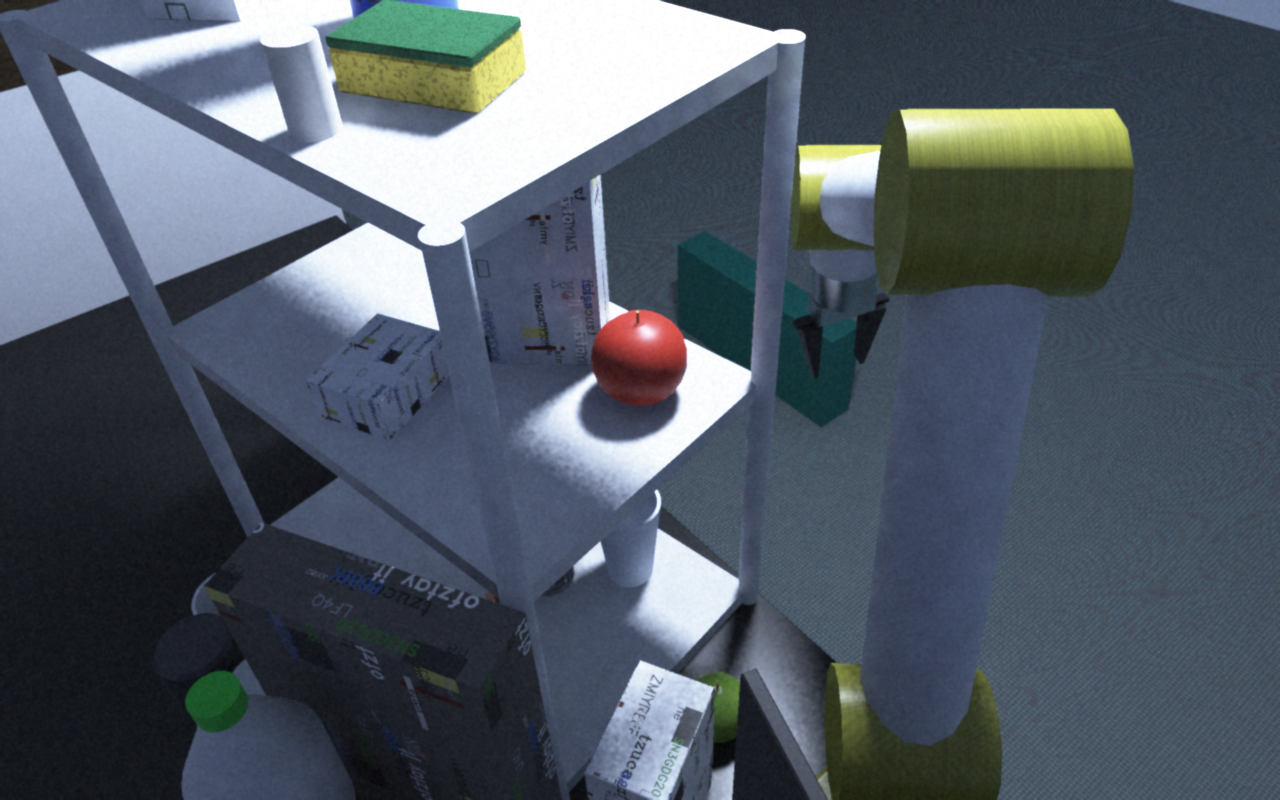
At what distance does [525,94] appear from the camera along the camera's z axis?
0.525 m

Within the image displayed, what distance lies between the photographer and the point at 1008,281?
45.9 cm

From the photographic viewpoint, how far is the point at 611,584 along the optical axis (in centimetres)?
94.9

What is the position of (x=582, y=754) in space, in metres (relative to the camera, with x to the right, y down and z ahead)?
(-0.050, 0.306, 0.817)

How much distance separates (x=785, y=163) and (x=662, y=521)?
50.6 cm

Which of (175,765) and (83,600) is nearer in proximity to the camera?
(175,765)

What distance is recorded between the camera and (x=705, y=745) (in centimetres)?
73.2

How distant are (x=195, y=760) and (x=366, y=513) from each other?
479 millimetres

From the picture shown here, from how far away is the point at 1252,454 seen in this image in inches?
89.02

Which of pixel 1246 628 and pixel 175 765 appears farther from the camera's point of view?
pixel 1246 628

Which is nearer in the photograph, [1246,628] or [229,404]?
[229,404]

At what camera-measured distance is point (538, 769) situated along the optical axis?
0.686 m

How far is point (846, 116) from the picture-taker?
3.625 meters

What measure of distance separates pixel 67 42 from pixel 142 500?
0.618 metres

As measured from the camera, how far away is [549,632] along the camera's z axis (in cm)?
90.9

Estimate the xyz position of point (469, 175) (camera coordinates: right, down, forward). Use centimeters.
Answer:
(-8.3, -10.9, 46.0)

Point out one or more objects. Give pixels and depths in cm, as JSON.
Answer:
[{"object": "box", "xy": [392, 670], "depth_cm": 58.1}]

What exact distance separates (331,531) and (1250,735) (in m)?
1.695
